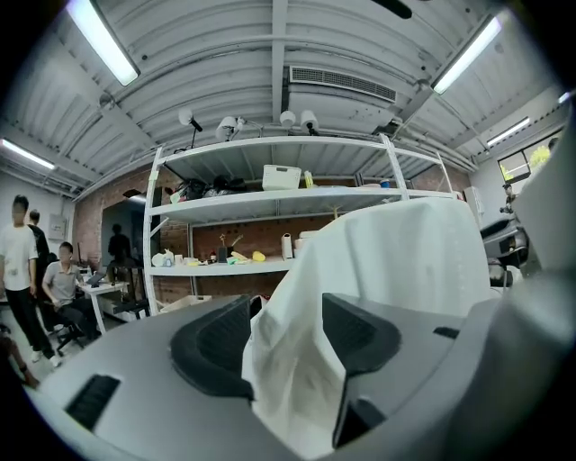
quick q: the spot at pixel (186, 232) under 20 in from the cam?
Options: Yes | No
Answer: No
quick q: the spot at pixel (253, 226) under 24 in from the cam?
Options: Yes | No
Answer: No
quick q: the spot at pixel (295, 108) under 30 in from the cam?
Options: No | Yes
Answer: No
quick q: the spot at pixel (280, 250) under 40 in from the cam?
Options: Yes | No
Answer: No
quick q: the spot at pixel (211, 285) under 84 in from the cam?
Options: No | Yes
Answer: Yes
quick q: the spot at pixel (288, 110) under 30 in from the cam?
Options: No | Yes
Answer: No
